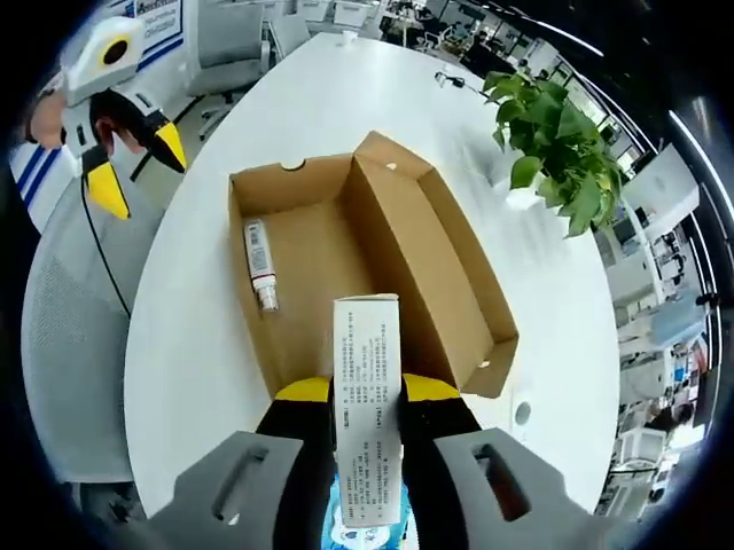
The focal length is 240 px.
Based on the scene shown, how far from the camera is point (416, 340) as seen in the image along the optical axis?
0.24m

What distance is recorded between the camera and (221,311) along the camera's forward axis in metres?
0.25

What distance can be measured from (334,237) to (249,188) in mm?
130

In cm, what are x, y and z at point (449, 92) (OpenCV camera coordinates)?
(30.5, -67.5, 69.1)

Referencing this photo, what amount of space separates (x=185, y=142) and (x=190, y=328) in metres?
1.78

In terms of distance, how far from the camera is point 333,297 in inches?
11.42

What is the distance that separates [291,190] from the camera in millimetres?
288

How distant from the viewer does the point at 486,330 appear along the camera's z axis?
301 mm

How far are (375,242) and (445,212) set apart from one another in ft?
0.47

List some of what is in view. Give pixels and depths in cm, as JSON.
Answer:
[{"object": "small white carton", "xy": [369, 424], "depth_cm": 8.3}, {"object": "lid", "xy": [442, 269], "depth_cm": 28.2}, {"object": "open shoe box", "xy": [344, 264], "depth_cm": 31.1}, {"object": "white tube", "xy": [260, 264], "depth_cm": 25.5}]

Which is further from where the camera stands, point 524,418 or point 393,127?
point 393,127

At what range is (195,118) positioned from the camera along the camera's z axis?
4.244ft

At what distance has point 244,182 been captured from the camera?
23.8cm

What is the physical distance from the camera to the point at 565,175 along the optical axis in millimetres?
291

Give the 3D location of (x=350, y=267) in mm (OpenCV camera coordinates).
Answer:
(-23, -4, 311)

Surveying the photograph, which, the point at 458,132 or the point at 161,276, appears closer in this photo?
the point at 161,276

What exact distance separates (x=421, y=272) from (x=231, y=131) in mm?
448

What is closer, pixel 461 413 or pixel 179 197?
pixel 461 413
